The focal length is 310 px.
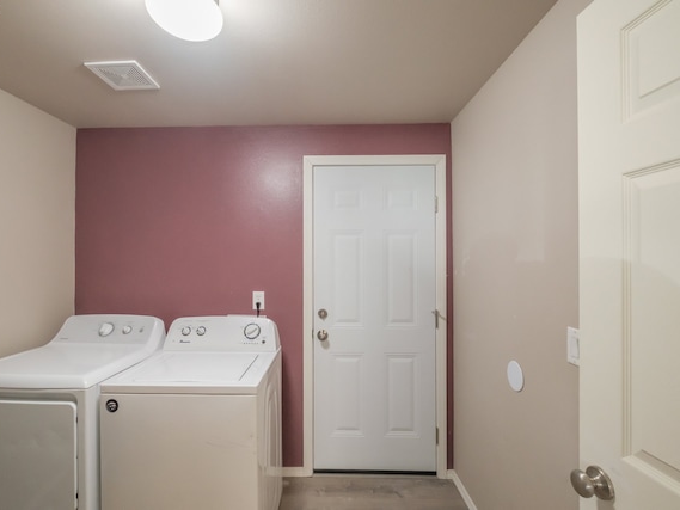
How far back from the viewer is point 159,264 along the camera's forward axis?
6.73ft

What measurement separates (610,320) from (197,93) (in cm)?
191

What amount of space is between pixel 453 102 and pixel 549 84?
71 cm

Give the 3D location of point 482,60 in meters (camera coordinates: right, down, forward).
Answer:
(0.63, -0.86, 1.43)

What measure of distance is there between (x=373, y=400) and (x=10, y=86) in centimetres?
269

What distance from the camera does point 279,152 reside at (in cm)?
207

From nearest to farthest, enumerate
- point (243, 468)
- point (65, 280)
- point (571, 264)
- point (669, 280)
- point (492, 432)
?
point (669, 280), point (571, 264), point (243, 468), point (492, 432), point (65, 280)

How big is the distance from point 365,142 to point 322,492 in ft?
7.21

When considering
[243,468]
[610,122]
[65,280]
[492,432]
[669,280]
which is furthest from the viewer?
[65,280]

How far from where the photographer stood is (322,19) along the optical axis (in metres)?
1.17

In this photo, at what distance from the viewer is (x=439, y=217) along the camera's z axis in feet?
6.79

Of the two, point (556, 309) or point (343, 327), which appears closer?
point (556, 309)

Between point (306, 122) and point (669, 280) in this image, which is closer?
point (669, 280)

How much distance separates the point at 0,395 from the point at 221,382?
0.93 metres

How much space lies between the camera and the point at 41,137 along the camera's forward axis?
1809mm

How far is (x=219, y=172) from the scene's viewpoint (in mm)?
2065

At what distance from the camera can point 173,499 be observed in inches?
50.3

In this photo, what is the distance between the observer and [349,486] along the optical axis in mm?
1941

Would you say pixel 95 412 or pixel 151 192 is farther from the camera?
pixel 151 192

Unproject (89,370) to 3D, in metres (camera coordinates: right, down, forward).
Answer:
(-1.11, 0.51, 1.34)

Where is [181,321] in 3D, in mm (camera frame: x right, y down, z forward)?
(-985, 414, 1900)

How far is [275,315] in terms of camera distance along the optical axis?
6.73 feet

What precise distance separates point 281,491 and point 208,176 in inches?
79.0
